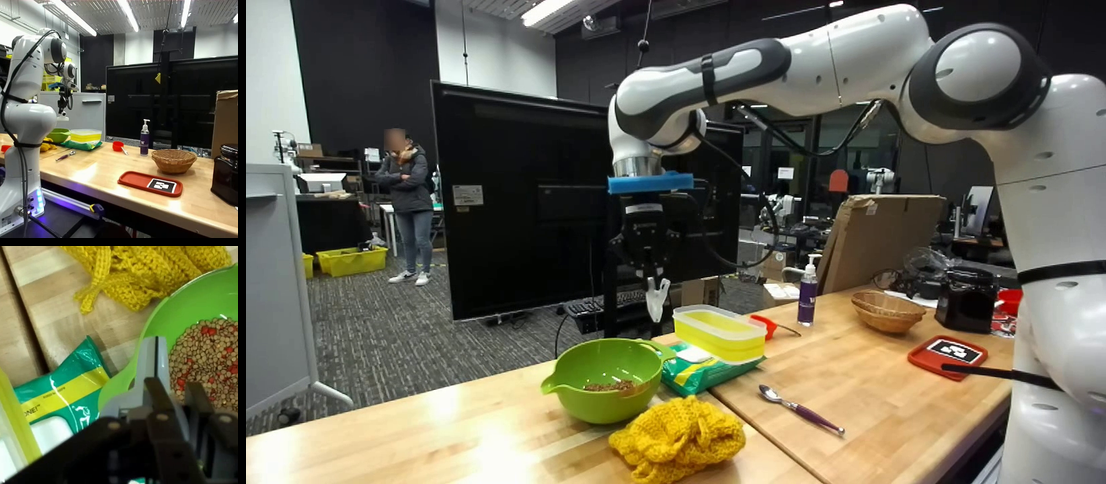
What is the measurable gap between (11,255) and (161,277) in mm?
184

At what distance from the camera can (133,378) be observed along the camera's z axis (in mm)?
305

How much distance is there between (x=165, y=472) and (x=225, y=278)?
28.0cm

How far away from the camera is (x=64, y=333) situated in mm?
398

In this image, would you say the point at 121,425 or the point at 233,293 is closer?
the point at 121,425

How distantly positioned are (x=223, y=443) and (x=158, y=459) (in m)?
0.03

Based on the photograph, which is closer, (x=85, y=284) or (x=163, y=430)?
(x=163, y=430)

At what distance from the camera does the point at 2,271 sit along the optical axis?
1.324ft

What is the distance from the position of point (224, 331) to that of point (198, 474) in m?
0.30

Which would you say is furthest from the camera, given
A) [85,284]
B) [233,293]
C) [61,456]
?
[85,284]

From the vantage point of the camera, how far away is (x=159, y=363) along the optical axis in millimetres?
192

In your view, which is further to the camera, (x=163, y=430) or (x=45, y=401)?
(x=45, y=401)

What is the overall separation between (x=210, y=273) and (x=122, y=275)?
3.46 inches

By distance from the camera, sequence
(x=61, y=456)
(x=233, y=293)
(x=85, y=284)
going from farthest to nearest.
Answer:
1. (x=85, y=284)
2. (x=233, y=293)
3. (x=61, y=456)

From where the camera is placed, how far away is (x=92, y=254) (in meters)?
0.33

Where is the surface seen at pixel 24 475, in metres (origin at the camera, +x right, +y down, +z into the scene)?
(-0.026, 0.031, 0.094)

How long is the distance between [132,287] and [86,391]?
119 mm

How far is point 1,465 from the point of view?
36.6cm

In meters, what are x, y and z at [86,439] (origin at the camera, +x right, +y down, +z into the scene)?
(-0.011, 0.025, 0.112)

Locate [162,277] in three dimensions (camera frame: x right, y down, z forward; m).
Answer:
(0.043, -0.085, 0.333)

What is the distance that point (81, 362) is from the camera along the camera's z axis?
14.34 inches

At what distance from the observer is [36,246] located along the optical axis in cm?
39.6

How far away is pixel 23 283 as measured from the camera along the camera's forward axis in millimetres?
400
